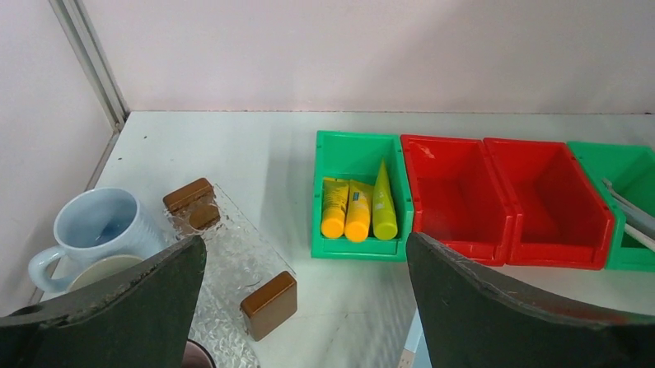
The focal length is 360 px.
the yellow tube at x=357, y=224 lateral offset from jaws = 0.061 m right.
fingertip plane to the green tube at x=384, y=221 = 0.171 m.
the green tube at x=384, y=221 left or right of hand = Right.
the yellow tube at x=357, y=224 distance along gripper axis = 0.165 m.
